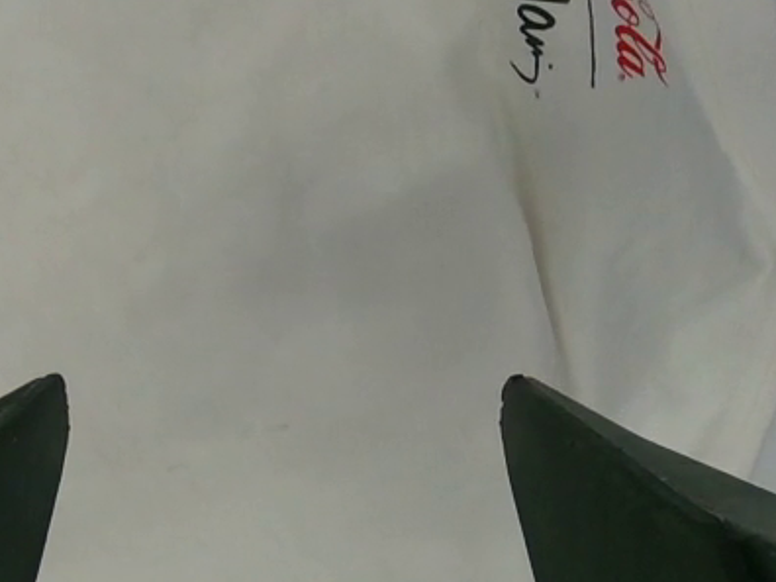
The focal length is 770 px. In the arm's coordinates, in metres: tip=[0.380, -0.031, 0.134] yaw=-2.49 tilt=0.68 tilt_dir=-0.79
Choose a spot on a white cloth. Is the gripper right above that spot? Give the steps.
White cloth: at (149, 110)
Where the gripper would land: (323, 284)
Error right in the picture ≈ -0.058 m
Error up in the picture ≈ 0.059 m
Picture right, in the arm's axes = (cos(yaw), sin(yaw)) = (cos(-2.49), sin(-2.49)) = (-0.795, -0.606)
Picture up, in the arm's axes = (-sin(yaw), cos(yaw)) = (0.606, -0.795)
Move = error right · picture right + error up · picture up = -0.058 · (-0.795, -0.606) + 0.059 · (0.606, -0.795) = (0.082, -0.012) m
Target = tip + move = (0.380, -0.031) + (0.082, -0.012) = (0.462, -0.043) m
Distance to move = √(0.082² + (-0.012)²) = 0.083 m
Lined up (within 0.02 m)? 0.083 ≥ 0.02, so no
